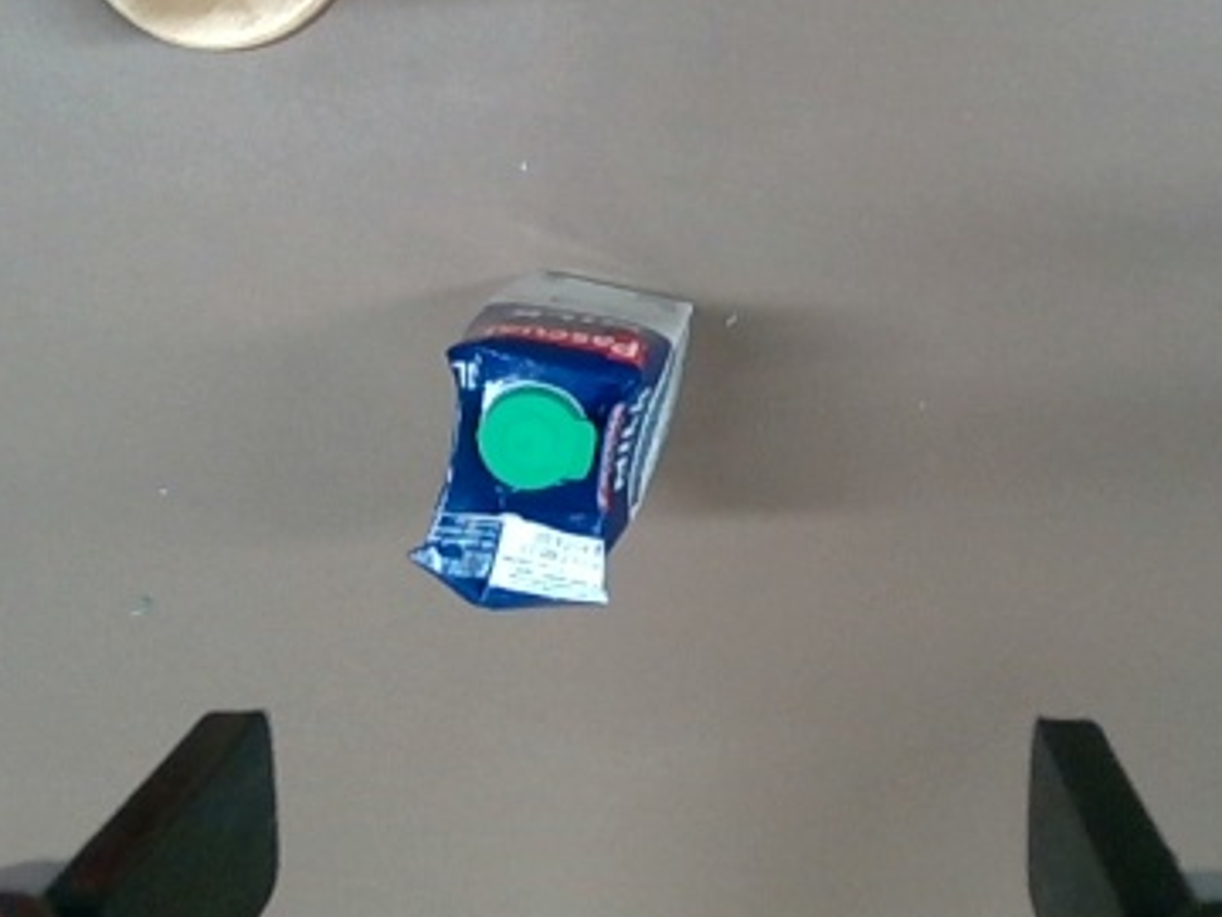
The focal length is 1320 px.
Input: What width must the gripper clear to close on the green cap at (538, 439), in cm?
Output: Probably around 4 cm.
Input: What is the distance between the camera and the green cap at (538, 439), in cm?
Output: It's roughly 40 cm from the lens.
